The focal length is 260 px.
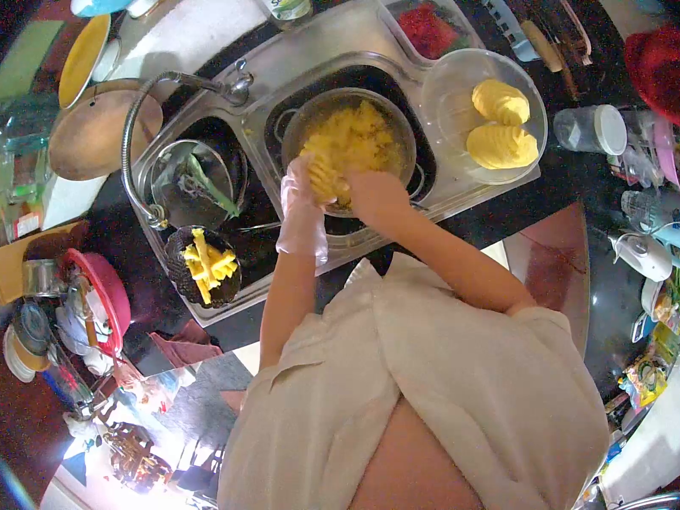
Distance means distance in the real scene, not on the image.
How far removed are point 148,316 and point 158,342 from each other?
102mm

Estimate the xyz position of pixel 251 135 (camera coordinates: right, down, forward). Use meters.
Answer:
(-0.175, -0.234, 0.455)

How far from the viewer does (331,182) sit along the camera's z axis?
16.64 inches

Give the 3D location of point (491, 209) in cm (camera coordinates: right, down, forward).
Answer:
(28.9, -8.9, 44.0)

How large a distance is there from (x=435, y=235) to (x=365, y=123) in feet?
1.009

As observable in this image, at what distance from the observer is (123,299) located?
2.102ft

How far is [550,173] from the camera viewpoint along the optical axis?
389 mm

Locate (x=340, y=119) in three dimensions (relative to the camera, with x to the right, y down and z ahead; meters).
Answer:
(-0.002, -0.286, 0.499)

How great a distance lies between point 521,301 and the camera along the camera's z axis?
0.303 m

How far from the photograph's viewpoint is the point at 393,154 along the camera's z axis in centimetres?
53.2

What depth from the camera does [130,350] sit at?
0.705 m

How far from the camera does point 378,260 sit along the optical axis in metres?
0.489

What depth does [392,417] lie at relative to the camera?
0.186 meters

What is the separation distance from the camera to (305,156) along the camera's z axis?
405 millimetres

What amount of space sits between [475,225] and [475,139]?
171 mm
